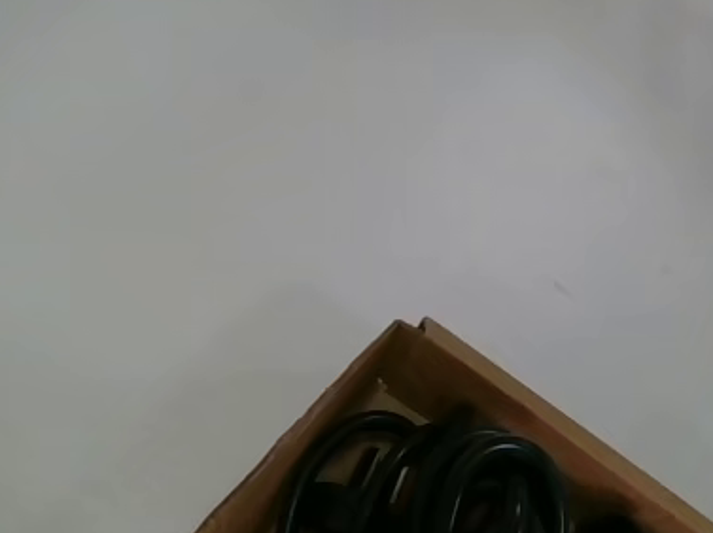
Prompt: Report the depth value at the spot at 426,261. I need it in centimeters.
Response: 30.6 centimetres

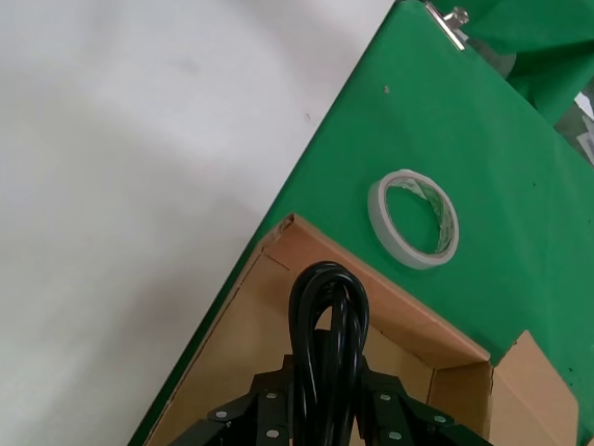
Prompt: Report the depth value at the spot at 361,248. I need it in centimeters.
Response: 32.5 centimetres

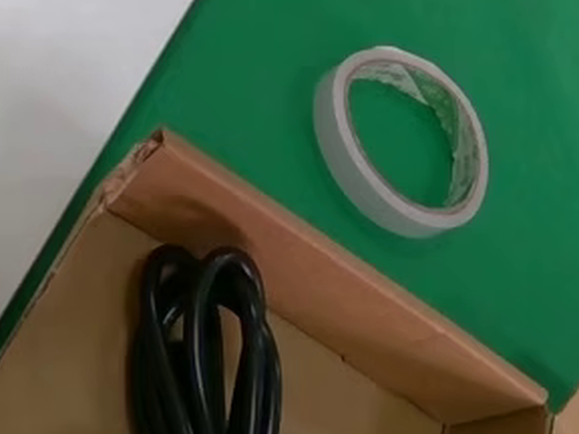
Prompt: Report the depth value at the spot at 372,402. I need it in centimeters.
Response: 31.5 centimetres

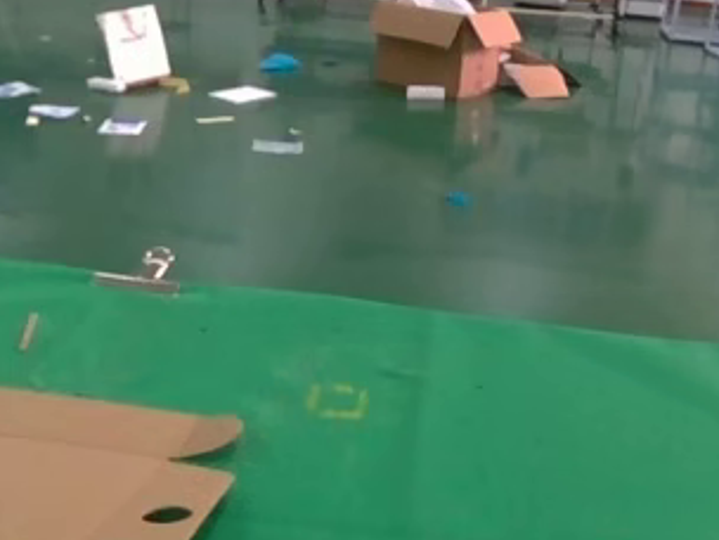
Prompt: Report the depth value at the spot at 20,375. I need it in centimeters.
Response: 64.8 centimetres

